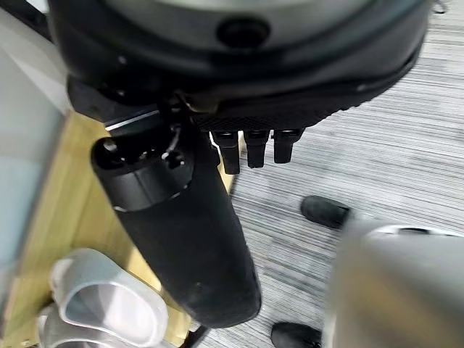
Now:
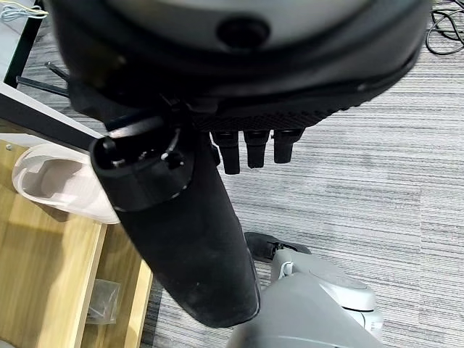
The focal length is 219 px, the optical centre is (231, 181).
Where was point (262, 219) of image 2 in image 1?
[331, 182]
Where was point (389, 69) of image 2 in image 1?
on the gripper
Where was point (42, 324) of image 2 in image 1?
hidden
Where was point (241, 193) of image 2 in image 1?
[311, 154]
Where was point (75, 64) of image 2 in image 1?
on the gripper
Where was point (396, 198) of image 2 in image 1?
out of view
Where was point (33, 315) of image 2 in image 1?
hidden
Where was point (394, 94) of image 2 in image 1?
out of view
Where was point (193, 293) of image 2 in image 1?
on the gripper
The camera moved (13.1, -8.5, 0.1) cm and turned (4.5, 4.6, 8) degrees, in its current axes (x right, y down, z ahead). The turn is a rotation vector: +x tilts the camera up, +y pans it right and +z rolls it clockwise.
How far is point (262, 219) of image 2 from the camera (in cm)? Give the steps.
Match in image 1: (331, 182)
Lens distortion: small
With the camera's turn undone = (331, 182) rotated by (-4.5, -4.6, -8) degrees = (311, 187)
Parallax in x = 311 − 262 = 49 px
Pixels from centre = 311 − 231 = 80 px
Depth = (focal length × move right − pixels from centre × move ahead) / parallax = (219 × 13.1 − 80 × 0.1) / 49 = (2868.9 − 8) / 49 = 2860.9 / 49 = 58.4 cm
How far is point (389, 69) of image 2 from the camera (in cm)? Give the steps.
Match in image 1: it moves with the camera, so can't triangulate
Depth ≈ 5.0 cm
